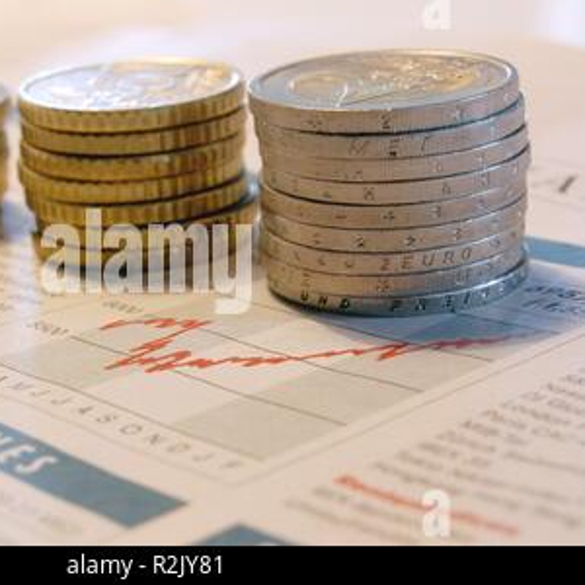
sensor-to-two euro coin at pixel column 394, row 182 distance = 233 mm.
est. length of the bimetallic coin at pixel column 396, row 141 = 25 mm.
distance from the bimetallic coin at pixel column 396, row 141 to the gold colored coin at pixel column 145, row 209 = 34 mm.
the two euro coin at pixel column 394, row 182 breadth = 27 mm.
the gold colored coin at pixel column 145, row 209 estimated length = 23 mm.
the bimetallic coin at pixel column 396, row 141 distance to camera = 232 mm.
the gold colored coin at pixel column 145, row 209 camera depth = 255 mm.
